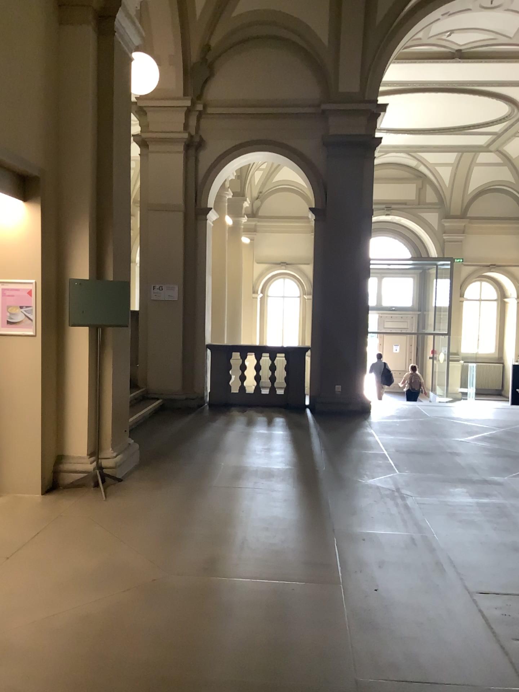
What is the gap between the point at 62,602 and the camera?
303 centimetres

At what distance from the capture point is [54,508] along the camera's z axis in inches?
177

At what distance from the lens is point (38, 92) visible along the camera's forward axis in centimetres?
473

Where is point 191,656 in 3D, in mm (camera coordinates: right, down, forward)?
(-297, 1420, 2570)

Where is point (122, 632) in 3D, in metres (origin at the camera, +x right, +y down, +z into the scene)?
(-0.66, 1.41, 2.76)

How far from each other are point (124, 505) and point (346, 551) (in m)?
1.81

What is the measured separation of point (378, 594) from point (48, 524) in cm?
236

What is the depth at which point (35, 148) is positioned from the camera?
4.73 metres

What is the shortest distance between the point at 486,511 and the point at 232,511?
6.59ft

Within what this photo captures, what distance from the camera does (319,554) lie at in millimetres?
3711

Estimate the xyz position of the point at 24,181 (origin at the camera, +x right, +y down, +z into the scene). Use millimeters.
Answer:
(-1877, -1261, 4621)

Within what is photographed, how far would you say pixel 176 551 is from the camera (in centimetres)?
370

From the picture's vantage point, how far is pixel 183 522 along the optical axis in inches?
166

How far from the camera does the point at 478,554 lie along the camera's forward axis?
3748 mm

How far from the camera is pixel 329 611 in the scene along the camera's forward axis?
3012 mm
